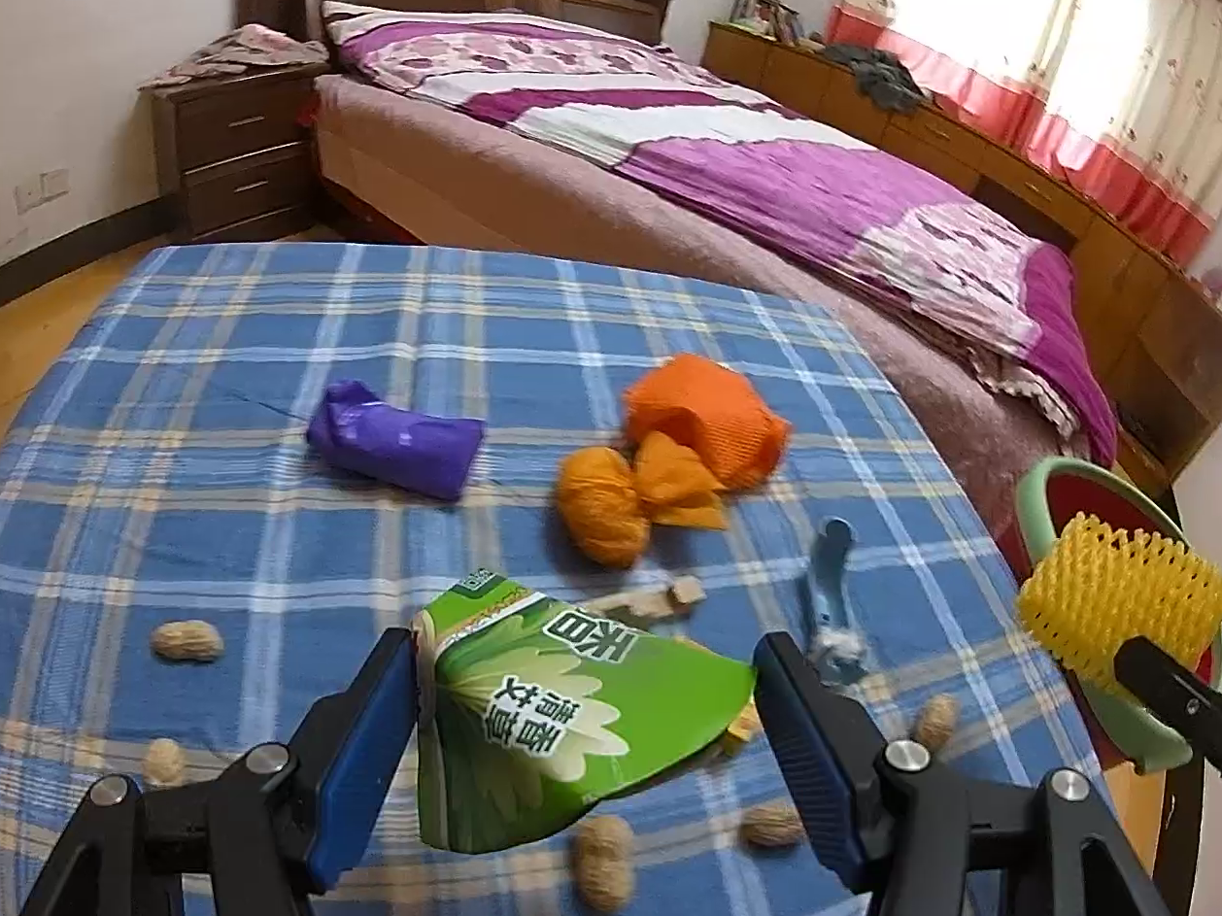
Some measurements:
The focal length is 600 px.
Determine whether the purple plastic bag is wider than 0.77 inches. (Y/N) Y.
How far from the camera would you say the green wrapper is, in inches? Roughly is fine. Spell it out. Four inches.
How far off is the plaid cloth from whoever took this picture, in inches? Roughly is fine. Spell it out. Eight inches.
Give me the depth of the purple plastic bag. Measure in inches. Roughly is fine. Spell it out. Nine inches.
